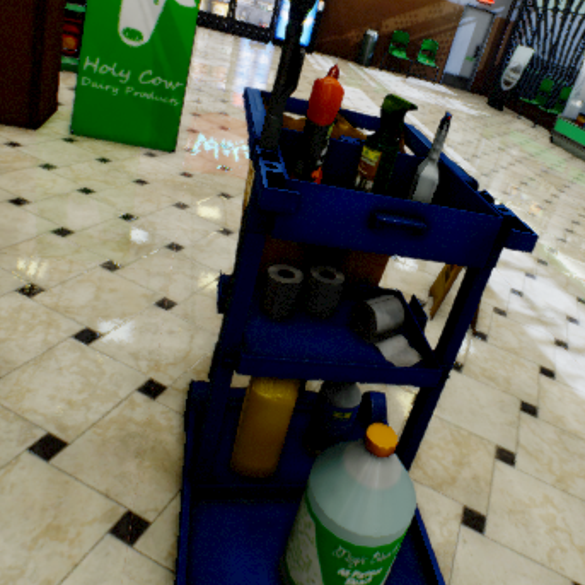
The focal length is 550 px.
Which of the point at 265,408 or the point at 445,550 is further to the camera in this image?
the point at 445,550

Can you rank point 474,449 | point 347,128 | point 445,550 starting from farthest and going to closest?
point 474,449 → point 347,128 → point 445,550

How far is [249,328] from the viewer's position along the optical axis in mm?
1847

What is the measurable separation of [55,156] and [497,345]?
11.4ft

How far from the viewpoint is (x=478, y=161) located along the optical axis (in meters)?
7.51

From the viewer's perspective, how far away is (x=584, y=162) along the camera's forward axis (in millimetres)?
9536

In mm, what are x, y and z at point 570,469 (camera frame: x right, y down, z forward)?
(1305, 813, 2548)

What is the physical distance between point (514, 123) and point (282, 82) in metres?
12.0

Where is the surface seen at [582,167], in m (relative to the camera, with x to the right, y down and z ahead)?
(5.24, -2.24, 9.05)

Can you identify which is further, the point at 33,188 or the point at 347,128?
the point at 33,188

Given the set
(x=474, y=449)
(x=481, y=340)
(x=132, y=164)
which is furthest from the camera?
(x=132, y=164)

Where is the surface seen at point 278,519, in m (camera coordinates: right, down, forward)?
(-0.03, 0.72, 1.95)

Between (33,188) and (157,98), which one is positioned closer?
(33,188)

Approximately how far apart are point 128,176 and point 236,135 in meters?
1.84

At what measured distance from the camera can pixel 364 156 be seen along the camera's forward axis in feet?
5.50

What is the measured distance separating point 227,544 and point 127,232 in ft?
7.20

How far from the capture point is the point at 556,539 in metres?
2.21

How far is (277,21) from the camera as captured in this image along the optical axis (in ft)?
41.7

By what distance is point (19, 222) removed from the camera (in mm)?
3360

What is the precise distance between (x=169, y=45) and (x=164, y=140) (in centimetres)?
81

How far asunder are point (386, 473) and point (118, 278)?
80.0 inches

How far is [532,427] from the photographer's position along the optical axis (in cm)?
275

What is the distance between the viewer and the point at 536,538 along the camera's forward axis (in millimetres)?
2197
